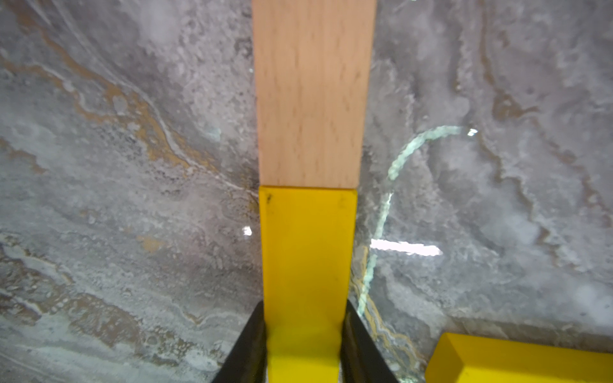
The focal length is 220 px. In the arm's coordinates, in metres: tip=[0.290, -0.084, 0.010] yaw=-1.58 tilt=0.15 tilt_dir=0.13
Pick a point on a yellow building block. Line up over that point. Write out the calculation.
Yellow building block: pixel (307, 218)
Spot straight below the gripper: (304, 309)
Gap right in the picture ≈ 0.002 m
Gap up in the picture ≈ 0.049 m
Picture right, in the arm's axes = (cos(yaw), sin(yaw)) = (cos(-1.58), sin(-1.58)) = (-0.009, -1.000)
Picture up, in the arm's axes = (-sin(yaw), cos(yaw)) = (1.000, -0.009)
Move = gap right · picture right + gap up · picture up = 0.002 · (-0.009, -1.000) + 0.049 · (1.000, -0.009) = (0.049, -0.002) m
Goal = tip + move = (0.290, -0.084) + (0.049, -0.002) = (0.339, -0.086) m
Length of the move = √(0.049² + (-0.002)²) = 0.049 m
Lined up before the move (within 0.02 m)? 0.049 ≥ 0.02, so no
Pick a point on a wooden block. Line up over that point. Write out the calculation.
Wooden block: pixel (311, 36)
Spot straight below the gripper: (304, 309)
Gap right in the picture ≈ 0.002 m
Gap up in the picture ≈ 0.094 m
Picture right, in the arm's axes = (cos(yaw), sin(yaw)) = (cos(-1.58), sin(-1.58)) = (-0.009, -1.000)
Picture up, in the arm's axes = (-sin(yaw), cos(yaw)) = (1.000, -0.009)
Move = gap right · picture right + gap up · picture up = 0.002 · (-0.009, -1.000) + 0.094 · (1.000, -0.009) = (0.094, -0.003) m
Goal = tip + move = (0.290, -0.084) + (0.094, -0.003) = (0.384, -0.087) m
Length of the move = √(0.094² + (-0.003)²) = 0.094 m
Lined up before the move (within 0.02 m)? 0.094 ≥ 0.02, so no
